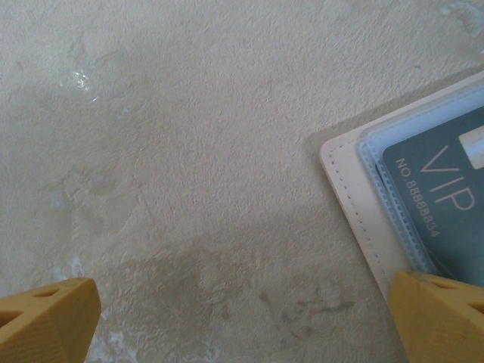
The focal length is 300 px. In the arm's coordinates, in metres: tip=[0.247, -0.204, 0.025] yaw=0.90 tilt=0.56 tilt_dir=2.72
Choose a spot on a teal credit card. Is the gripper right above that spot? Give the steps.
Teal credit card: at (434, 166)
Going straight down, the gripper lands at: (246, 278)
Gap right in the image ≈ 0.058 m
Gap up in the image ≈ 0.037 m
Image right, in the arm's axes = (cos(yaw), sin(yaw)) = (cos(0.90), sin(0.90)) = (0.622, 0.783)
Image up, in the arm's axes = (-sin(yaw), cos(yaw)) = (-0.783, 0.622)
Move = gap right * image right + gap up * image up = 0.058 * (0.622, 0.783) + 0.037 * (-0.783, 0.622) = (0.007, 0.068) m
Target = tip + move = (0.247, -0.204) + (0.007, 0.068) = (0.254, -0.136) m
Distance to move = sqrt(0.007^2 + 0.068^2) = 0.068 m
Lined up (within 0.02 m)? 0.068 >= 0.02, so no
